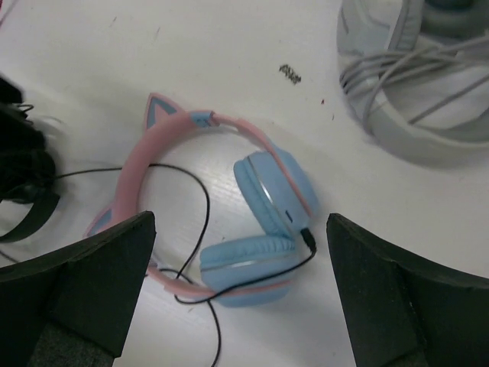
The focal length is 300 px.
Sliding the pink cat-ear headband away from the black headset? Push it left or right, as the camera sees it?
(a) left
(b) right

(b)

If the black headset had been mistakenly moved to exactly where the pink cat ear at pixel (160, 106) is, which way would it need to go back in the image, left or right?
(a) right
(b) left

(b)

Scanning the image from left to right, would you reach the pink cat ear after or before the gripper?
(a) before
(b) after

(a)

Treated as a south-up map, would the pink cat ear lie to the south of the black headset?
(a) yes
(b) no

(a)

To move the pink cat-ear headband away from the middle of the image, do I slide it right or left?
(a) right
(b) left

(b)

